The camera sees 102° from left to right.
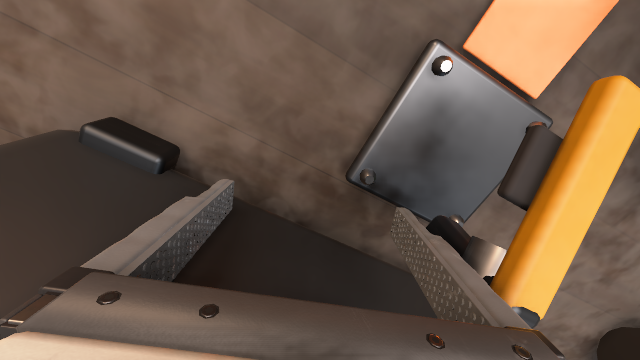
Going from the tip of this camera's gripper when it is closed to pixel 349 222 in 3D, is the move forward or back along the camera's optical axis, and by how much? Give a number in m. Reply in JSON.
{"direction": "forward", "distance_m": 0.057}

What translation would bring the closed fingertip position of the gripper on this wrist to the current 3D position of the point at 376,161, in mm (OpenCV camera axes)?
(53, -38, 16)

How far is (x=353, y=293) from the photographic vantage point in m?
0.20

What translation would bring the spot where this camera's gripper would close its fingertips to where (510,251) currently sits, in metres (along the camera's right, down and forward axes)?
(0.096, 0.012, -0.081)

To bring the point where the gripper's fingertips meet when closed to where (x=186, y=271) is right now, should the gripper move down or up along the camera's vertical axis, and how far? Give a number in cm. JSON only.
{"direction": "down", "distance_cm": 2.8}

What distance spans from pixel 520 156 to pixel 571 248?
0.154 ft

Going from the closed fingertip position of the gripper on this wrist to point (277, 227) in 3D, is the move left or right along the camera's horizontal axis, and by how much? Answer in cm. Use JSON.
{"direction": "left", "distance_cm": 3.1}

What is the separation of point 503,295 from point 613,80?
109mm

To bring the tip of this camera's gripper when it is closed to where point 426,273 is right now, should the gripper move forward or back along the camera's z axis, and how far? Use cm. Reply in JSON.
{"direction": "back", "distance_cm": 6.2}

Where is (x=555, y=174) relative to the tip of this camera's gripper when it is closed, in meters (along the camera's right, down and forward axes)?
(0.115, -0.025, -0.085)

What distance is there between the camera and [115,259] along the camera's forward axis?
0.302ft

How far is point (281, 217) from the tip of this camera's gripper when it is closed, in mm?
48

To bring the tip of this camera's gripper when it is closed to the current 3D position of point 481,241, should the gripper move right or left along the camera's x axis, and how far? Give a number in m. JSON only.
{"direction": "right", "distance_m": 0.092}

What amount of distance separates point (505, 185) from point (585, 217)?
0.03m

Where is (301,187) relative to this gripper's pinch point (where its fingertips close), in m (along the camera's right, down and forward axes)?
(-0.013, -0.015, 0.039)

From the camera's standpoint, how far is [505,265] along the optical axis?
4.91 inches

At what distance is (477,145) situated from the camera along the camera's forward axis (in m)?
0.22

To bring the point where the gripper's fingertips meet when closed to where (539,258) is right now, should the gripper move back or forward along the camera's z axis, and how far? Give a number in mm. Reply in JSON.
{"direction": "back", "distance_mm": 90}

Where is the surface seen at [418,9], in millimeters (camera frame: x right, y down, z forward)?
(72, -124, 191)

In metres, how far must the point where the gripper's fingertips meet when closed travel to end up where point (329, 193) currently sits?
0.05
